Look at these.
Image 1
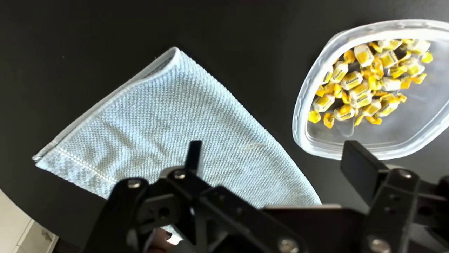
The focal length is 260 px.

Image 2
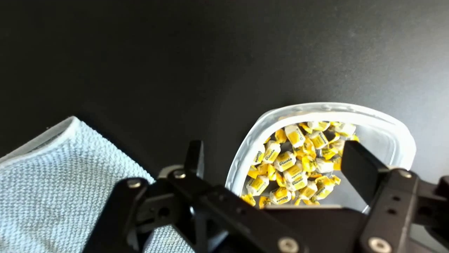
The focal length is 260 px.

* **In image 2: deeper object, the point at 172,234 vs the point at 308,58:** The point at 172,234
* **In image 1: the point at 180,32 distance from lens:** 10.7 inches
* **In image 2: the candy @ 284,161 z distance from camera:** 10.5 inches
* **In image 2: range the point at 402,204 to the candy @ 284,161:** 7.0 inches
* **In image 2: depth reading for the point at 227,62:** 8.8 inches
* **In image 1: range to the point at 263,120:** 14.1 inches
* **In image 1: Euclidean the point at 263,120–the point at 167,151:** 6.0 inches
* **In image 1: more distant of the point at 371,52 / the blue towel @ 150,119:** The blue towel @ 150,119
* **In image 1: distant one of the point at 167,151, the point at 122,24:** The point at 167,151
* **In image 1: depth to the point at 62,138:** 14.9 inches
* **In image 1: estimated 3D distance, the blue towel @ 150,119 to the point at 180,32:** 5.0 inches
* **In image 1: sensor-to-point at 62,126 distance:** 14.4 inches
